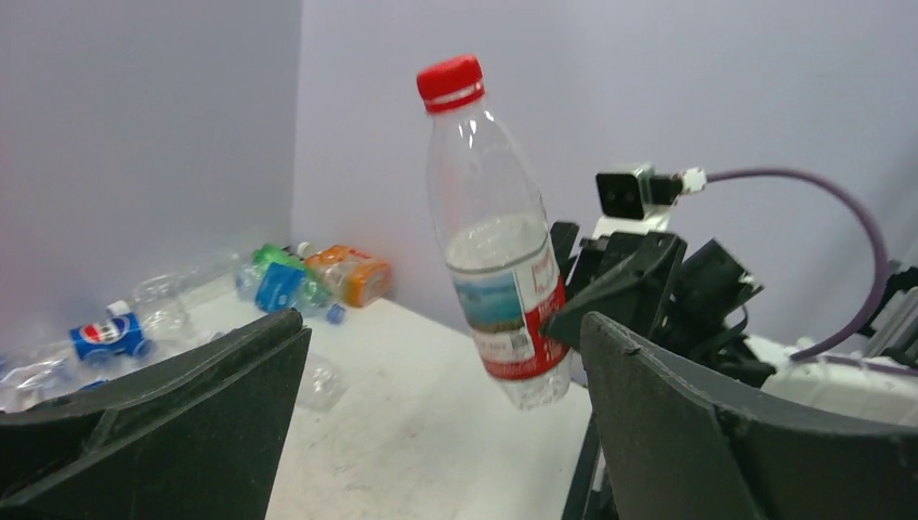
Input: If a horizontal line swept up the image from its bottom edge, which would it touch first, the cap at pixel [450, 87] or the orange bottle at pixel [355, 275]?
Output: the orange bottle
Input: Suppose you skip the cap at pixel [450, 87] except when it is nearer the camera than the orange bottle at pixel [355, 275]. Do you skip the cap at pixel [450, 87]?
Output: no
